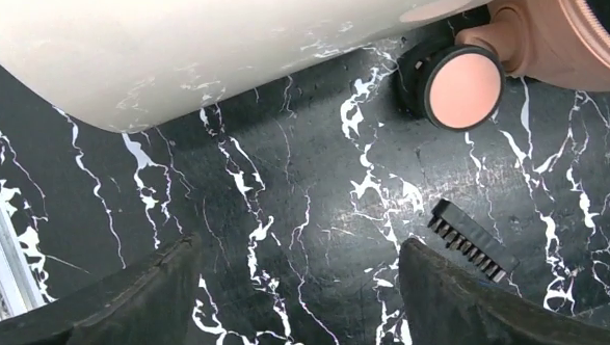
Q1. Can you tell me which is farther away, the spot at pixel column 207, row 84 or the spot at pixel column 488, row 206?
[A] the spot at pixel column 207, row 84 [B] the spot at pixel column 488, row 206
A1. B

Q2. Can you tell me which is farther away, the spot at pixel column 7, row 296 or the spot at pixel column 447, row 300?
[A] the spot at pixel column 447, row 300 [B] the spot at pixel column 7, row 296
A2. B

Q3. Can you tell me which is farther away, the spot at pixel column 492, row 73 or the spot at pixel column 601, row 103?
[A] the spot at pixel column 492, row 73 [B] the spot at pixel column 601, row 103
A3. B

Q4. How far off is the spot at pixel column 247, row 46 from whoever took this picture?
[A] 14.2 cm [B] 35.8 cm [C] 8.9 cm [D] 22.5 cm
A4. A

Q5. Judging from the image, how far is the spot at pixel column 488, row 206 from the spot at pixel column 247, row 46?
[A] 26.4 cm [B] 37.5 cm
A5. A

